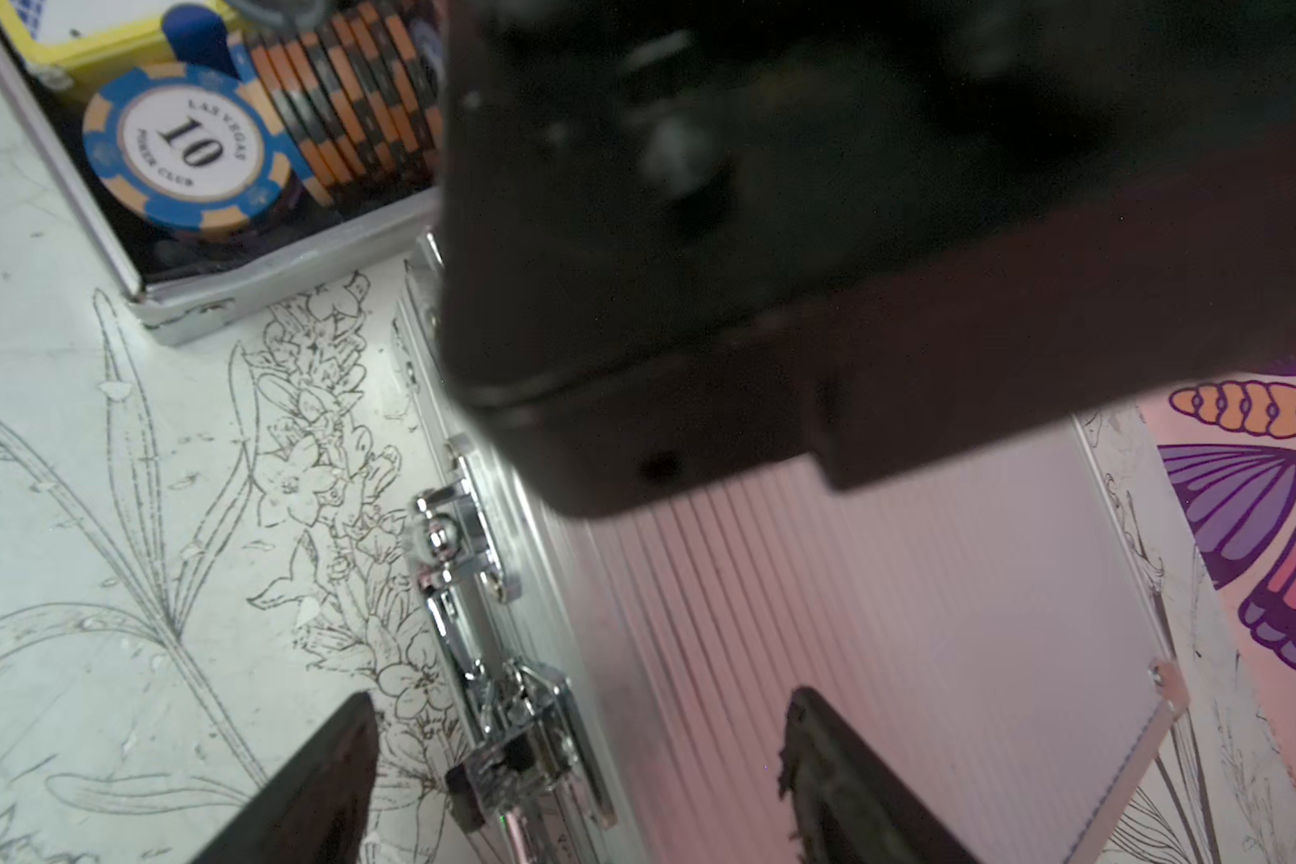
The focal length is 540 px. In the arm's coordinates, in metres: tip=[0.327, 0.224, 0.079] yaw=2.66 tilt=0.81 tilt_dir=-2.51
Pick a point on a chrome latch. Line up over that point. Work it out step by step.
Chrome latch: pixel (518, 735)
Where the gripper would land: (556, 706)
Error right in the image ≈ -0.006 m
Error up in the image ≈ -0.006 m
Image right, in the arm's axes = (cos(yaw), sin(yaw)) = (cos(2.66), sin(2.66)) = (-0.886, 0.463)
Image up, in the arm's axes = (-sin(yaw), cos(yaw)) = (-0.463, -0.886)
Move = error right · image right + error up · image up = -0.006 · (-0.886, 0.463) + (-0.006) · (-0.463, -0.886) = (0.008, 0.003) m
New position = tip + move = (0.327, 0.224) + (0.008, 0.003) = (0.335, 0.227) m
Length of the move = √(0.008² + 0.003²) = 0.009 m
Lined up before moving (within 0.02 m)? 0.009 < 0.02, so yes
